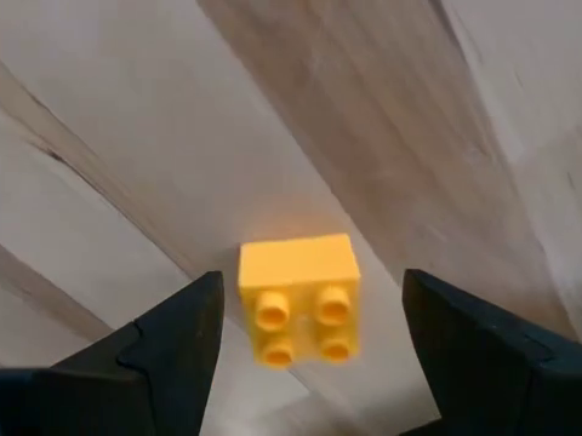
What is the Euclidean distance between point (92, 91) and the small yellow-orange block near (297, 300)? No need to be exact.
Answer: Roughly 73 millimeters.
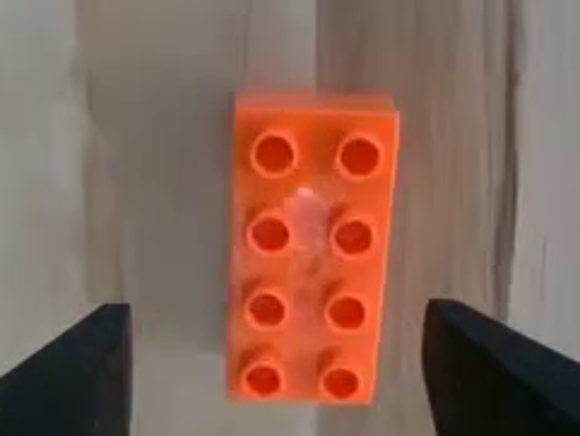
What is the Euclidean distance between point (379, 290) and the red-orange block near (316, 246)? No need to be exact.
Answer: Roughly 15 millimeters.
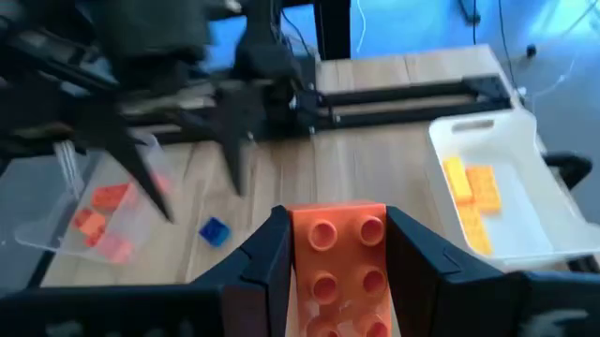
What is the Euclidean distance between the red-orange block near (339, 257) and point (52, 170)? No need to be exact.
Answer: Roughly 682 millimeters.
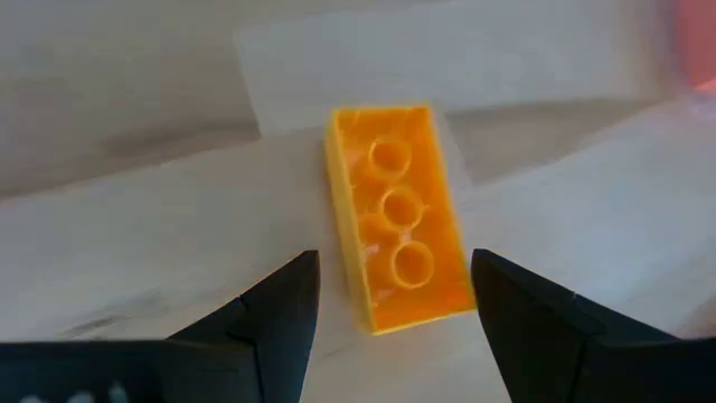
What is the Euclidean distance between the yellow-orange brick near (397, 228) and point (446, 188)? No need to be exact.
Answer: Roughly 22 millimeters.
